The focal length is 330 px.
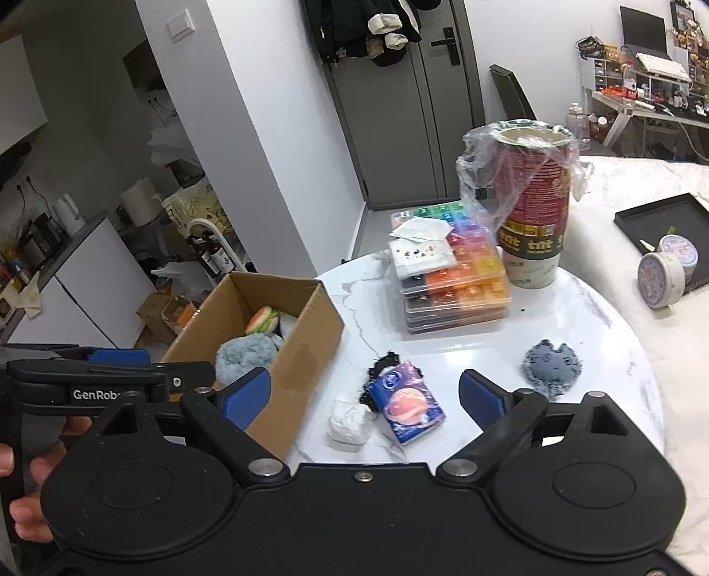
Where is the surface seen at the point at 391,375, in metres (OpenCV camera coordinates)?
(0.028, 0.084, 0.329)

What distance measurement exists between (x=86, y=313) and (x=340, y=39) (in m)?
1.838

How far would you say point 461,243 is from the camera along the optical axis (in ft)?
1.390

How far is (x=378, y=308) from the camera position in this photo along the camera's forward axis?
463 millimetres

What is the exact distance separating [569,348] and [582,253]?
0.672m

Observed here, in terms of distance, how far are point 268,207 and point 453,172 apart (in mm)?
1220

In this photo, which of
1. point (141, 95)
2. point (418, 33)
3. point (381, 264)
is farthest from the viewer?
point (141, 95)

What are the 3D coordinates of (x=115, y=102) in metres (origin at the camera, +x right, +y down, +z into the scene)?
(-1.638, -1.262, 1.437)

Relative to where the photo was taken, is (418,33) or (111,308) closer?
(418,33)

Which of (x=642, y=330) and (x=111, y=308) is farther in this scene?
(x=111, y=308)

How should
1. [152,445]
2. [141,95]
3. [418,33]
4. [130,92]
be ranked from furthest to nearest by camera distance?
[141,95] > [130,92] > [418,33] > [152,445]

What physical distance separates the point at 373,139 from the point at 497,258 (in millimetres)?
1620

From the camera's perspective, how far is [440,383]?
35.3 cm

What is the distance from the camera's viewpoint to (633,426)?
2.37 inches

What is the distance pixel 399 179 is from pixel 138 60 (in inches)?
77.06

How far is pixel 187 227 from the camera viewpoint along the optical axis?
1.135 m

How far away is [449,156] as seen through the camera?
5.753 ft

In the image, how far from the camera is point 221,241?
1.158m

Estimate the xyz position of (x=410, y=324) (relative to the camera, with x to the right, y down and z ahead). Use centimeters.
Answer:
(5.8, 3.8, 40.1)

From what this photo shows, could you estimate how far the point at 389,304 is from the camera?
0.463m

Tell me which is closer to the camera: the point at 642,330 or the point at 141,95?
the point at 642,330

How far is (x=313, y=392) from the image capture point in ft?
1.165

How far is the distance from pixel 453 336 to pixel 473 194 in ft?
0.578
